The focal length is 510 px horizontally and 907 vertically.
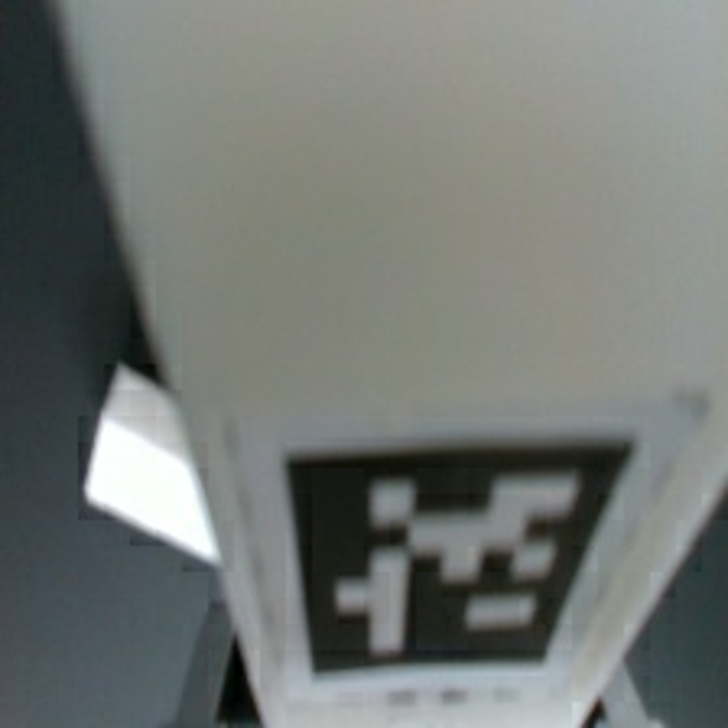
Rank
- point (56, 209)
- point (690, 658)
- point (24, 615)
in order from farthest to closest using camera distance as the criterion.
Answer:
point (690, 658), point (24, 615), point (56, 209)

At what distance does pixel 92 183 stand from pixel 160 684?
0.127 meters

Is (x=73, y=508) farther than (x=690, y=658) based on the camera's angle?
No

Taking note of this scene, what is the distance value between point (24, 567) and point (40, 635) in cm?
1.9

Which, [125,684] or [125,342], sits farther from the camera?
[125,684]

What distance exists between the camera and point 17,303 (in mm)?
194

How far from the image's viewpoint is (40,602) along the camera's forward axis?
0.216 m

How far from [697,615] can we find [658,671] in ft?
0.092

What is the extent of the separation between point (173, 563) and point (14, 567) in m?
0.063

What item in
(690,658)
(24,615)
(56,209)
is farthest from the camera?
(690,658)

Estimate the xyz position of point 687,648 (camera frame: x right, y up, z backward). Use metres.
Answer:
(0.183, -0.094, -0.297)

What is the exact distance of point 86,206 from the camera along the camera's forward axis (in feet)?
0.635

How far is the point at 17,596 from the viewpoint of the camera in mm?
214

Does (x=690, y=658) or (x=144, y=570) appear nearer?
(x=144, y=570)

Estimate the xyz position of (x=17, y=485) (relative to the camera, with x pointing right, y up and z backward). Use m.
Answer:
(-0.141, -0.029, -0.206)

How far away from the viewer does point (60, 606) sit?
0.713 ft

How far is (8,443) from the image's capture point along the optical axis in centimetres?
20.2

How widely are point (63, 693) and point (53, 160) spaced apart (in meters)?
0.130

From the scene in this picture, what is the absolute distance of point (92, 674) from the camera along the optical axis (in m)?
0.226

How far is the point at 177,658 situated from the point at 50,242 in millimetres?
112

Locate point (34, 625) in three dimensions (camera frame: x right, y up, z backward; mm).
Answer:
(-141, -64, -217)

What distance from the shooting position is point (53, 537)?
0.694ft

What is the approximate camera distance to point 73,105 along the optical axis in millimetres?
189
